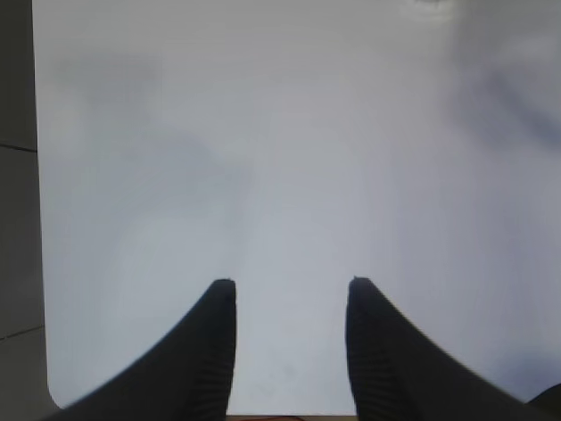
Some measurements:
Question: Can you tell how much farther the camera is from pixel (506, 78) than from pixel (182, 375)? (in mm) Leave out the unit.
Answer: 258

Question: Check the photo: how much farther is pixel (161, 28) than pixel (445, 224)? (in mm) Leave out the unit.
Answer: 64

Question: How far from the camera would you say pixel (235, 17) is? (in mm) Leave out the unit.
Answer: 387

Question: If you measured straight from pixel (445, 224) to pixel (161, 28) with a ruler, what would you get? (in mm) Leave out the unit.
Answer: 303

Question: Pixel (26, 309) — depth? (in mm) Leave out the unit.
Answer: 427

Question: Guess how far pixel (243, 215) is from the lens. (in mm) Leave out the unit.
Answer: 379

